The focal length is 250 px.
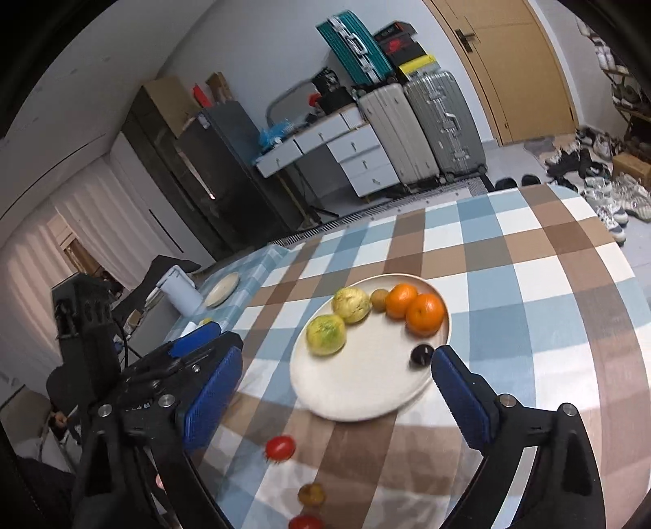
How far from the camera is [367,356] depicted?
282mm

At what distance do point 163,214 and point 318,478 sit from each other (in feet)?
11.408

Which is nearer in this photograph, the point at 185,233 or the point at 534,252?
the point at 534,252

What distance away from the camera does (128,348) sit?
920 millimetres

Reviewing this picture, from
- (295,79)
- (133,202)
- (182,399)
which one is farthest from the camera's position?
(133,202)

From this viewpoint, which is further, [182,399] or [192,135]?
[192,135]

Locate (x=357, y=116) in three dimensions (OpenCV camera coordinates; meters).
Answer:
(0.142, -1.129, 1.431)

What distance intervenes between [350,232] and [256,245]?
2158 millimetres

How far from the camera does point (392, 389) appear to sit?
23.2 cm

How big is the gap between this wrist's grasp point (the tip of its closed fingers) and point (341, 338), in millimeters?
169

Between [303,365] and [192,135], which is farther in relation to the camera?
[192,135]

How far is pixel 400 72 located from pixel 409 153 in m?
0.605

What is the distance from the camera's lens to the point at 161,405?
6.1 cm

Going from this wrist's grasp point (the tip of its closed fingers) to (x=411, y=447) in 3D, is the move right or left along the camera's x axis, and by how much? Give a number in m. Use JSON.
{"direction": "right", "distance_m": 0.065}

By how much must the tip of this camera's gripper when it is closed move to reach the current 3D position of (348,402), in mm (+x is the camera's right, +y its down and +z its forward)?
(12, 92, 115)

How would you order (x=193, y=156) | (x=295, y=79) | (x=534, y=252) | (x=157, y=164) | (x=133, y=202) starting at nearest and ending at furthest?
(x=534, y=252) → (x=295, y=79) → (x=193, y=156) → (x=157, y=164) → (x=133, y=202)

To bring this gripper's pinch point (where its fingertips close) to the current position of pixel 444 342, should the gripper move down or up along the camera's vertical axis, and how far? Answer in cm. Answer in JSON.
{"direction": "down", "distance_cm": 2.3}

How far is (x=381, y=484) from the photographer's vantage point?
162 millimetres

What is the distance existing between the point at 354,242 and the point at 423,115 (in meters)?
1.325

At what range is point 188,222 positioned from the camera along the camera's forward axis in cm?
261.0

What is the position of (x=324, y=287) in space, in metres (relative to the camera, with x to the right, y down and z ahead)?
(-0.022, 0.011, 0.447)

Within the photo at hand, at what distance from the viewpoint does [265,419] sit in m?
0.283

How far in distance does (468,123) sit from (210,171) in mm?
2158

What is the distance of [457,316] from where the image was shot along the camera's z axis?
25.8 cm

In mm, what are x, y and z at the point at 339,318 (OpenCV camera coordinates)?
(3, 45, 303)

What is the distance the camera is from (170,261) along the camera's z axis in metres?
1.708

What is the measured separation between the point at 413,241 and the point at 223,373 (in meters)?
0.381
